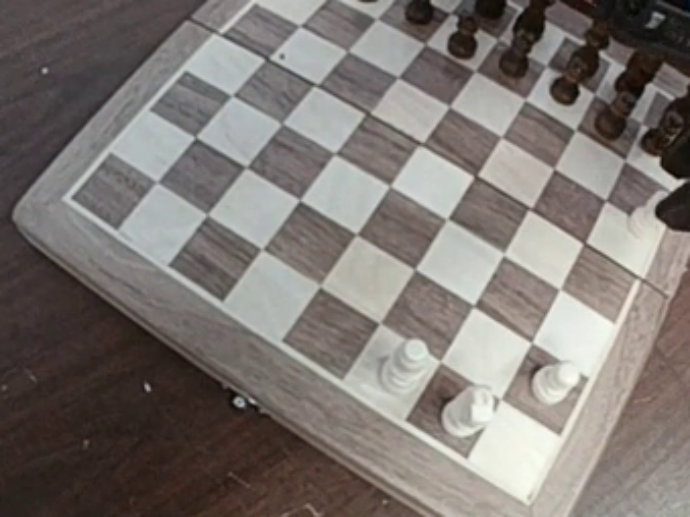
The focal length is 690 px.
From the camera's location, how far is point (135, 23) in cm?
38.3

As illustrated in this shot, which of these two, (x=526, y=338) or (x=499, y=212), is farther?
(x=499, y=212)

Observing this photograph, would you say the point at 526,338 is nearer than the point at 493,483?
No

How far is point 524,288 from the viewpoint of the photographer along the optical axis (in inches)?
11.93

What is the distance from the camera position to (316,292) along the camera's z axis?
0.973 feet

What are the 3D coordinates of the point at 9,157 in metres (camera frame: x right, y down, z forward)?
(-0.183, -0.056, 0.342)

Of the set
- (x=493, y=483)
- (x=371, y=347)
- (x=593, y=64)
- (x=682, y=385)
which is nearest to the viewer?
(x=493, y=483)

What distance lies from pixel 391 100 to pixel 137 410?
0.193 metres

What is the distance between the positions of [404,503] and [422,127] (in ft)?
0.585

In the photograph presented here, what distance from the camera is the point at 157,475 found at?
0.932 ft

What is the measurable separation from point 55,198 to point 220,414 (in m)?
0.129

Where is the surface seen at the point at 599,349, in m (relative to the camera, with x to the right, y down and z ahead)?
(0.115, 0.041, 0.294)

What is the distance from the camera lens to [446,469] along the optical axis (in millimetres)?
269

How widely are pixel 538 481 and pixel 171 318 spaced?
170 mm

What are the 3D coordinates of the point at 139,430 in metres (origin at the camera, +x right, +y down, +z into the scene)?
(-0.092, 0.077, 0.291)

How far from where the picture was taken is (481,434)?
27.6cm

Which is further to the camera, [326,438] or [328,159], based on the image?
[328,159]

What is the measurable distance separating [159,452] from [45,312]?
90 mm

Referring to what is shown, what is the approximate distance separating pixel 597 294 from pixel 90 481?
24.6 cm

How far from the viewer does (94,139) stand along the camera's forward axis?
0.320 m

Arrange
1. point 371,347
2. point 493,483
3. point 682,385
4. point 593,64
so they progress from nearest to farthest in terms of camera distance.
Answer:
point 493,483
point 371,347
point 682,385
point 593,64

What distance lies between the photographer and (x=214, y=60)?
343mm

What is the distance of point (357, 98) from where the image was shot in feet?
1.108
